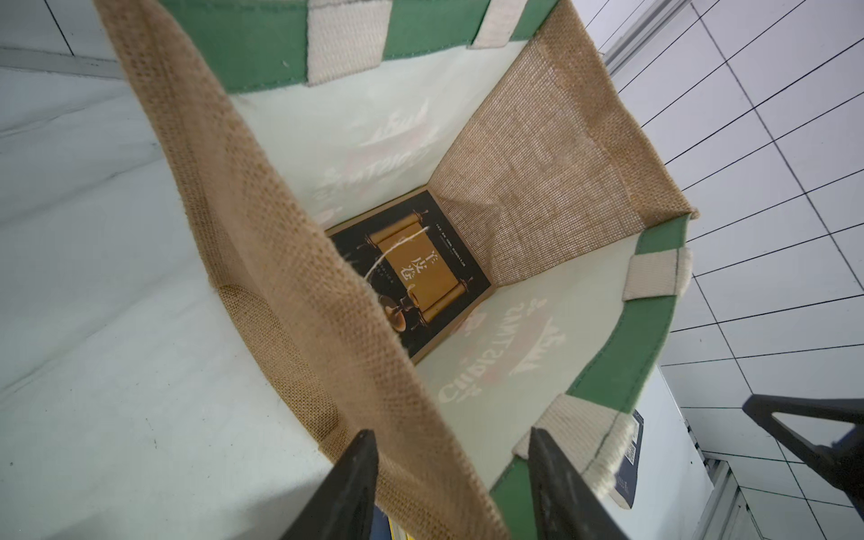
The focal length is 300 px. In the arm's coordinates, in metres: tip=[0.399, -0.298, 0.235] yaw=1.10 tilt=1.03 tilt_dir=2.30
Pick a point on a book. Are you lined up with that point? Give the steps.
Book: pixel (400, 244)
Going straight down, the gripper lands at: (324, 435)
Offset right in the picture ≈ 0.051 m
Offset up in the picture ≈ 0.180 m
Picture right, in the arm's axes = (cos(yaw), sin(yaw)) = (cos(1.10), sin(1.10)) = (0.454, 0.891)
Picture up, in the arm's axes = (-sin(yaw), cos(yaw)) = (-0.891, 0.454)
Move = offset right × picture right + offset up × picture up = 0.051 × (0.454, 0.891) + 0.180 × (-0.891, 0.454) = (-0.137, 0.127) m
New position = tip + move = (0.399, -0.298) + (-0.137, 0.127) = (0.262, -0.171) m
Length of the move = √((-0.137)² + 0.127²) = 0.187 m
Lined up (within 0.02 m)? 0.187 ≥ 0.02, so no
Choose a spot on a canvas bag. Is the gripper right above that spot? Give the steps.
Canvas bag: pixel (550, 181)
Going straight down, the gripper lands at: (324, 435)
Offset right in the picture ≈ 0.131 m
Offset up in the picture ≈ 0.189 m
Picture right, in the arm's axes = (cos(yaw), sin(yaw)) = (cos(1.10), sin(1.10)) = (0.454, 0.891)
Picture up, in the arm's axes = (-sin(yaw), cos(yaw)) = (-0.891, 0.454)
Move = offset right × picture right + offset up × picture up = 0.131 × (0.454, 0.891) + 0.189 × (-0.891, 0.454) = (-0.109, 0.203) m
New position = tip + move = (0.399, -0.298) + (-0.109, 0.203) = (0.290, -0.095) m
Length of the move = √((-0.109)² + 0.203²) = 0.230 m
Lined up (within 0.02 m)? 0.230 ≥ 0.02, so no
